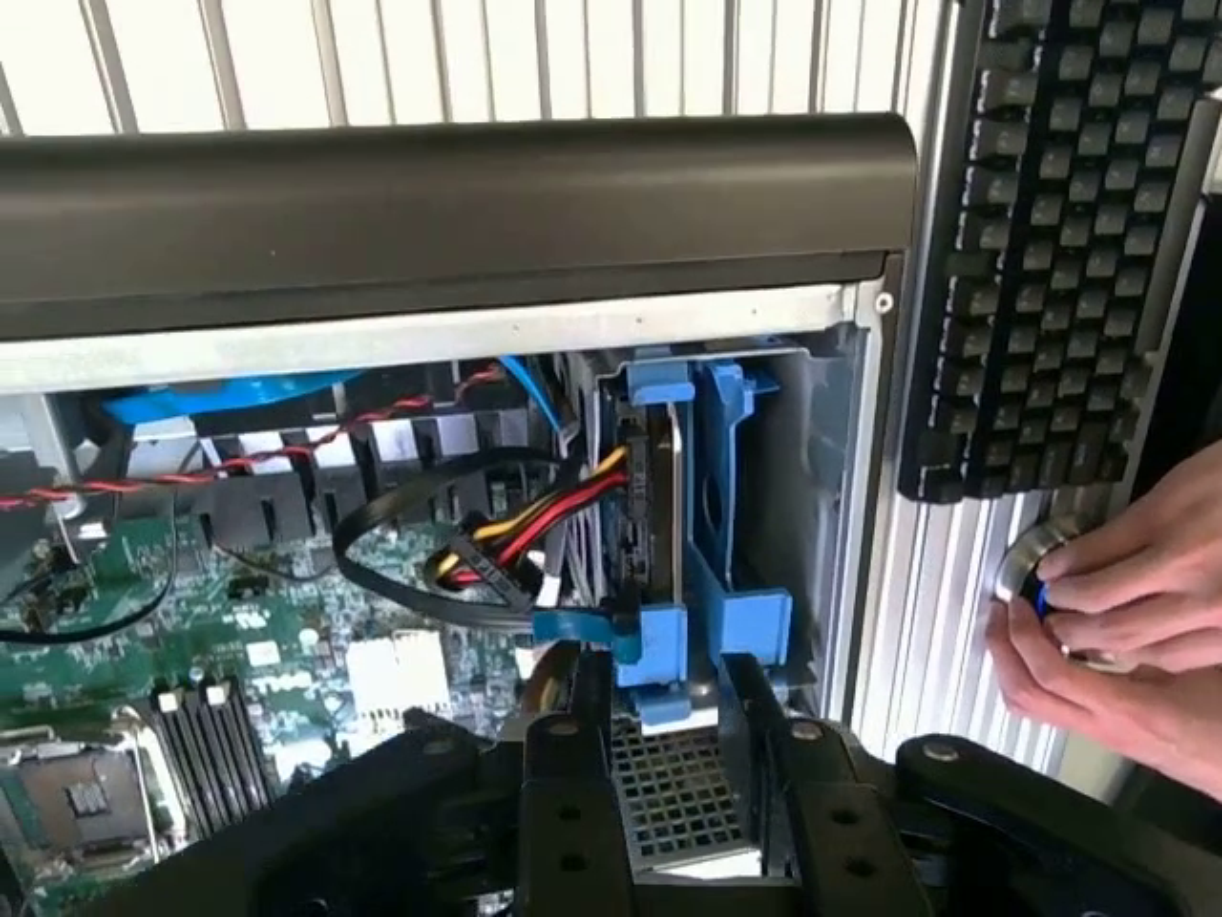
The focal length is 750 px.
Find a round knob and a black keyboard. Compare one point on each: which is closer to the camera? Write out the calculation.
Round knob: at (1041, 564), depth ≈ 43.6 cm
Black keyboard: at (1060, 251), depth ≈ 34.2 cm
Comparison: 34.2 < 43.6
Answer: black keyboard
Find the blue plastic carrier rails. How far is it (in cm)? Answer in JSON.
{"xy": [753, 625], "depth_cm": 23.3}
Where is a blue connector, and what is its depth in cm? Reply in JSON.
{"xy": [571, 621], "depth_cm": 17.3}
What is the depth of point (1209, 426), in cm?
42.7
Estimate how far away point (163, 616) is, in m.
0.341
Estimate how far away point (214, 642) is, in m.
0.351
